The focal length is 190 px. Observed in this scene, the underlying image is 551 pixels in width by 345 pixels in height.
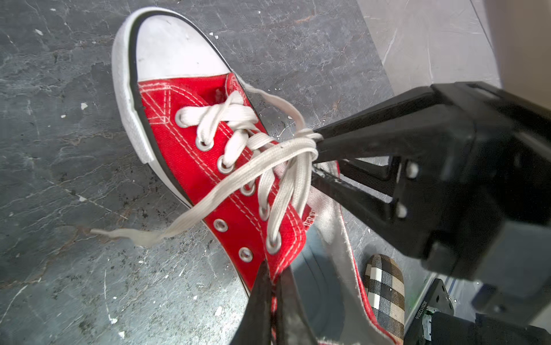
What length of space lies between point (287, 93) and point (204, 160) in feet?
0.794

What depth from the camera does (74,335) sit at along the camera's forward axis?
13.9cm

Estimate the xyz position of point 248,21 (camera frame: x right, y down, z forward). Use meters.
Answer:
(-0.041, -0.209, 0.303)

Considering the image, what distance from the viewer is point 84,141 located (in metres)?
0.167

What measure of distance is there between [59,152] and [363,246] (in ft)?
1.258

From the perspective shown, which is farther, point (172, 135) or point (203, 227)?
point (203, 227)

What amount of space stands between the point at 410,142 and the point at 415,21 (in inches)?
24.69

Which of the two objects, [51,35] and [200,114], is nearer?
[200,114]

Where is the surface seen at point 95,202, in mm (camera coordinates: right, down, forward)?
(-151, 29, 161)

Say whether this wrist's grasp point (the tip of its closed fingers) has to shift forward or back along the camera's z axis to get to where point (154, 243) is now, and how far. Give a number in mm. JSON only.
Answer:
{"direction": "forward", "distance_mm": 76}

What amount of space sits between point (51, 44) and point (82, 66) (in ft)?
0.085

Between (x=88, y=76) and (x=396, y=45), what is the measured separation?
26.72 inches

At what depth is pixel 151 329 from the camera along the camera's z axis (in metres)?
0.161

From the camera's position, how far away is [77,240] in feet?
0.496

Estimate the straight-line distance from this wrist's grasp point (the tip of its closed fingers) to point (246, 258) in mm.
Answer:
17

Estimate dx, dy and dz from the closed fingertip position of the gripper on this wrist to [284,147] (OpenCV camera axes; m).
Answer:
(0.004, -0.059, 0.000)

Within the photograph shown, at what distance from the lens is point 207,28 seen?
10.27 inches

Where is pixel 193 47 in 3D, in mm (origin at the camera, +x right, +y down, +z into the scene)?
(-56, -75, 132)

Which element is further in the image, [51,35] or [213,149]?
[51,35]

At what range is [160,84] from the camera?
107mm

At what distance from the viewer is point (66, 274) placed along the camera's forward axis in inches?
5.67

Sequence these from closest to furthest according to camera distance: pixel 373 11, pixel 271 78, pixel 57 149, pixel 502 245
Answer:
1. pixel 502 245
2. pixel 57 149
3. pixel 271 78
4. pixel 373 11

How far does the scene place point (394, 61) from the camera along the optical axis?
1.838 feet

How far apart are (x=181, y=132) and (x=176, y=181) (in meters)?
0.024

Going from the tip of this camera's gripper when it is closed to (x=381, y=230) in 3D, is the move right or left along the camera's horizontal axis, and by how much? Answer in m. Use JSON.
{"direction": "right", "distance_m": 0.053}

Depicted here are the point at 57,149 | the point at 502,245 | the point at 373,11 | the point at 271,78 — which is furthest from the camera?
the point at 373,11

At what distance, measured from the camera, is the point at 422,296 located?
0.362 m
